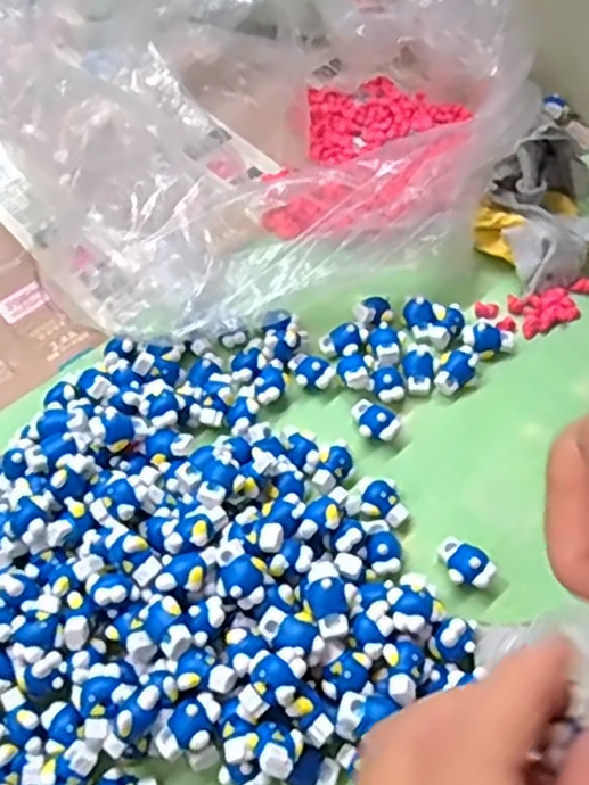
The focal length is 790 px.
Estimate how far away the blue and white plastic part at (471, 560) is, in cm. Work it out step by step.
Opposite edges: (441, 543), (490, 585)
Physical span ~ 2.3 cm
Span in the image = sqrt((490 - 441)**2 + (585 - 543)**2) = 65 px
Distance from the camera = focal length * physical span / span in the image = 790 * 2.3 / 65 = 28.0 cm
